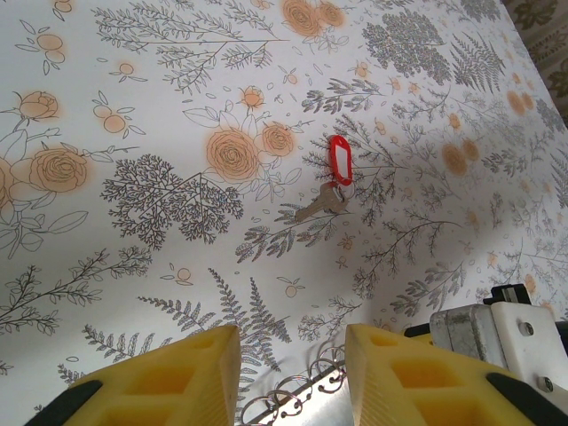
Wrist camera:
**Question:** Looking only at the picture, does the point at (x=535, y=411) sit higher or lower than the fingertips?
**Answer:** The point at (x=535, y=411) is lower in the picture.

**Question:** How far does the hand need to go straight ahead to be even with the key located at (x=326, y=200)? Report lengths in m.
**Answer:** 0.184 m or so.

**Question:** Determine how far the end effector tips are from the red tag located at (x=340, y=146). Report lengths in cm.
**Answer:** It measures 22.7 cm.

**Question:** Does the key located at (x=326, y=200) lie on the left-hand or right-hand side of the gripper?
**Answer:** Looks like right.

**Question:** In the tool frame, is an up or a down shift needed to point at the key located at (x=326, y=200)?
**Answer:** Shift down.

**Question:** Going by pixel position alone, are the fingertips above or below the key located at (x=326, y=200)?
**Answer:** The fingertips appear below the key located at (x=326, y=200) in the photo.

